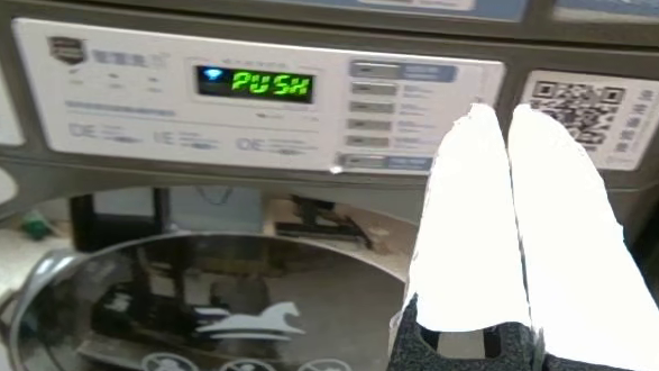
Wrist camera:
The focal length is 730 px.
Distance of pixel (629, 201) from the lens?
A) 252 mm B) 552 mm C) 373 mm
B)
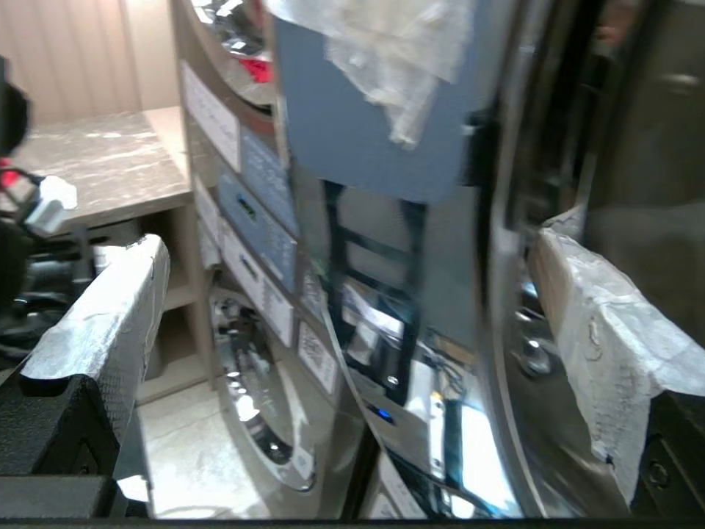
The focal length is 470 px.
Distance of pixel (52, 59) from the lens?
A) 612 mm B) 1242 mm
B)
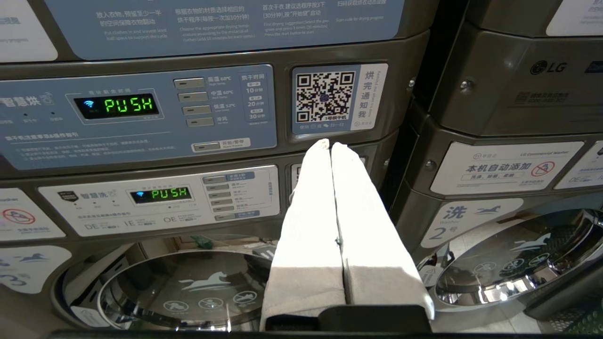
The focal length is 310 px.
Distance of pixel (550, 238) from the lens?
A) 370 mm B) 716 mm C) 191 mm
B)
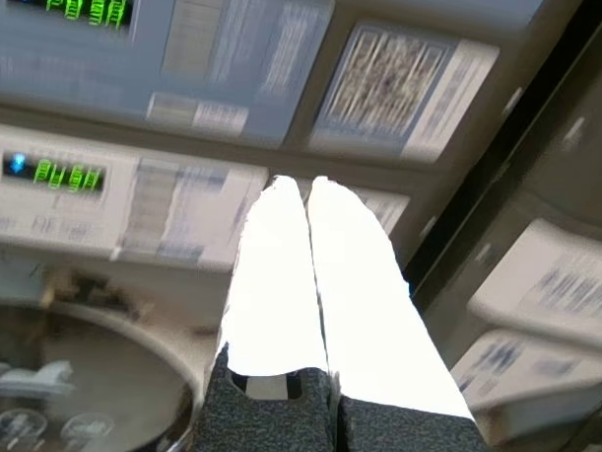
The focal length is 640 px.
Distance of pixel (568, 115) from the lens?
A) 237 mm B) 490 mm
B)
